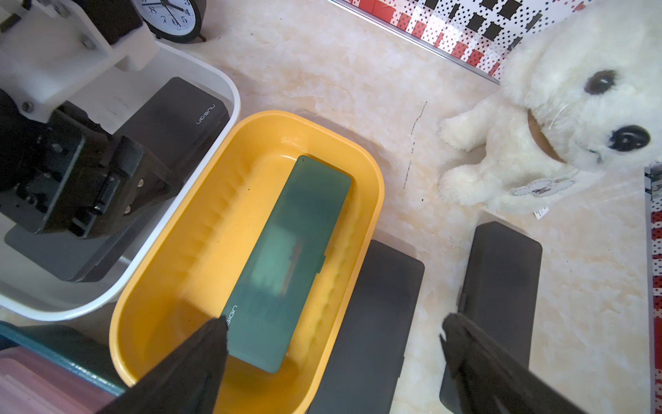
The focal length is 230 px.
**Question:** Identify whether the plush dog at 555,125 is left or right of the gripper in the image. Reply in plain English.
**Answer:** Confirmed: right.

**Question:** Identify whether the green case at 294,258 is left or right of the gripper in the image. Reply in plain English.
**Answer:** Confirmed: left.

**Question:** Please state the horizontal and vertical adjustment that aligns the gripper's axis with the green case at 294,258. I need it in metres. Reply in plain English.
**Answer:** You'd move 0.041 meters left and 0.065 meters down.

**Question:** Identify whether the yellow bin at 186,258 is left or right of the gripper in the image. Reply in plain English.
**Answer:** Confirmed: left.

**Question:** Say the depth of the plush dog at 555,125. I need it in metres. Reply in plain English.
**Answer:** 0.184 meters from the camera.

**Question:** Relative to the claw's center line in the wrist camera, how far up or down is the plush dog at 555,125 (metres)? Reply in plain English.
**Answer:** Just 0.058 meters up.

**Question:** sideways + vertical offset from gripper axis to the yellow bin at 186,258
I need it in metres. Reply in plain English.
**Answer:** You'd move 0.146 meters left and 0.059 meters down.

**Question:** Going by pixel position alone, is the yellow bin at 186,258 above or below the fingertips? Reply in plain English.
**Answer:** In the photo, the yellow bin at 186,258 is above the fingertips.

